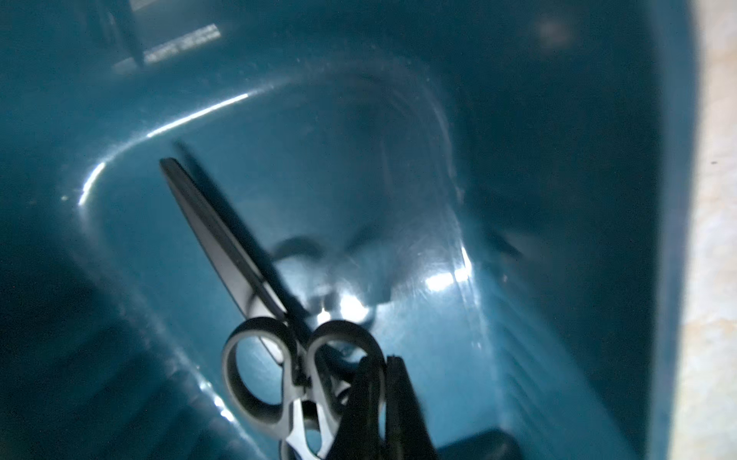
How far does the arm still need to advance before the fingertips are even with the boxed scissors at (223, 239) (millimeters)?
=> 18 mm.
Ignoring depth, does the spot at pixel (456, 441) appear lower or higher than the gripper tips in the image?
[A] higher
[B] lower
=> B
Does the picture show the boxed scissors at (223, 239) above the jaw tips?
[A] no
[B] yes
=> B
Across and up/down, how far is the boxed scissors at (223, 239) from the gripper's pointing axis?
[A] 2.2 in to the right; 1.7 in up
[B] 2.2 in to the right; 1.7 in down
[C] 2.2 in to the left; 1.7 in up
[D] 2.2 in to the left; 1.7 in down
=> C
